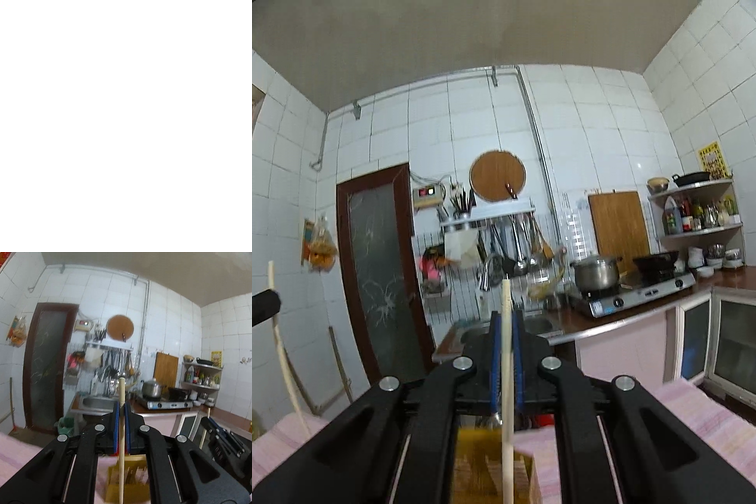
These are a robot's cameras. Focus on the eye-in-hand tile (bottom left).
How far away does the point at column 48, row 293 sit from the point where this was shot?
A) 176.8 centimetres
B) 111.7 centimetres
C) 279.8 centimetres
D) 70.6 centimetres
B)
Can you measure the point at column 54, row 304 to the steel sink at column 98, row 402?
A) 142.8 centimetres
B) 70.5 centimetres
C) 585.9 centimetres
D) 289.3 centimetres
A)
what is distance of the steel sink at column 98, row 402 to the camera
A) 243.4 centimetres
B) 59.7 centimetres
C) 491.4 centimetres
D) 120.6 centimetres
D)
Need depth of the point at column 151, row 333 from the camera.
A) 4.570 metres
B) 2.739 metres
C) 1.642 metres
C)
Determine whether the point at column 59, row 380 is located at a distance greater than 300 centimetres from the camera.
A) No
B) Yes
A)
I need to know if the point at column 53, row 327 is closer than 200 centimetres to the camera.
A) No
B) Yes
B)
